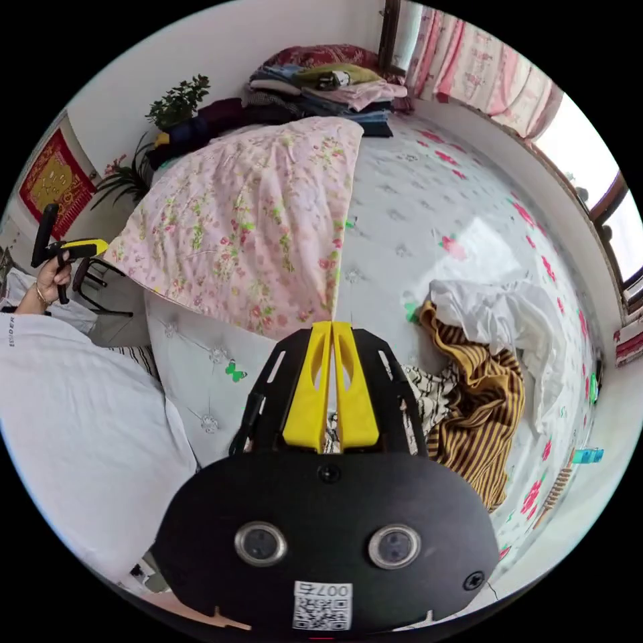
Query: Are the camera and the surface at (414, 268) less than 200 millimeters apart? Reply YES or NO.
Result: NO
Query: Camera-to-surface at (347, 272) range?
Result: 455 millimeters
Query: Distance of the surface at (254, 369) from the lens?
Result: 374 millimeters
Query: Depth reading at the surface at (223, 416)?
Result: 340 millimeters
Query: Compute the depth of the surface at (380, 238) in camera coordinates.
Result: 498 millimeters
Query: quick q: the surface at (435, 299) under 1000 millimeters from the cam? Reply YES or NO.
Result: YES
